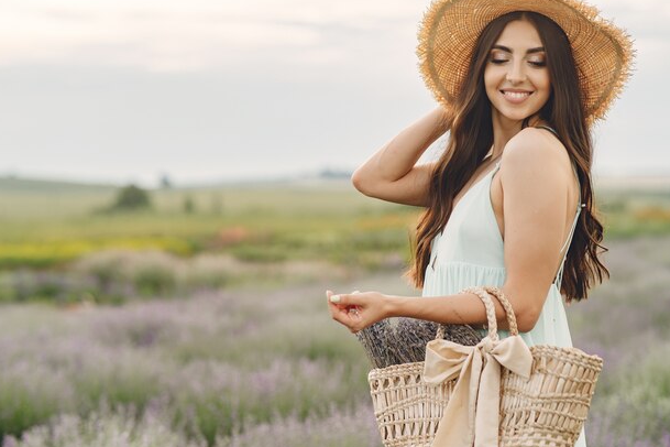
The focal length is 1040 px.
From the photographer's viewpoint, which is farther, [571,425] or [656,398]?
[656,398]

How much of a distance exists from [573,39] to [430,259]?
0.64 meters

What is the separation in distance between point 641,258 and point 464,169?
14.6 meters

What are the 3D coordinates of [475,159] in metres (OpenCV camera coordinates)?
(0.35, -0.16, 2.59)

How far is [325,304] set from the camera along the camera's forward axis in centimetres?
1048

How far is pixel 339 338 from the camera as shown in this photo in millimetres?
7550

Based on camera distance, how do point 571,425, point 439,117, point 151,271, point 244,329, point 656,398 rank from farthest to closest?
point 151,271 → point 244,329 → point 656,398 → point 439,117 → point 571,425

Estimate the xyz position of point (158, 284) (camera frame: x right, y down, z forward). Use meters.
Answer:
(-2.64, 0.92, 15.58)

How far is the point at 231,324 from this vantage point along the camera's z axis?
8.88 metres

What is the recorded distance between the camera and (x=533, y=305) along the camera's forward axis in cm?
217

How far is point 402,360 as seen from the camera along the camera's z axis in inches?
90.6

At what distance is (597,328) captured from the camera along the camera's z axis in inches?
321

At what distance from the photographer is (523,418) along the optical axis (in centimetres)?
207

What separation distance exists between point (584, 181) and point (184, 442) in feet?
8.90

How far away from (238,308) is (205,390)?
4574 millimetres

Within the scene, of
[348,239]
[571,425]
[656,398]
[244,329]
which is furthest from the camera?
[348,239]

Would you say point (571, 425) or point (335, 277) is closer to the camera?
point (571, 425)

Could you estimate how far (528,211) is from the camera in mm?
2142

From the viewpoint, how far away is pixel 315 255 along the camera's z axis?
1953 cm

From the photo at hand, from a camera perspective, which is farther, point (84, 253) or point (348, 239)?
point (348, 239)

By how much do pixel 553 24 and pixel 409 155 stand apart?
0.58 metres

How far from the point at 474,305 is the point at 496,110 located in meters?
0.60

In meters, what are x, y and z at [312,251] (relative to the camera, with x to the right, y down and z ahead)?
(-0.44, 0.56, 20.58)
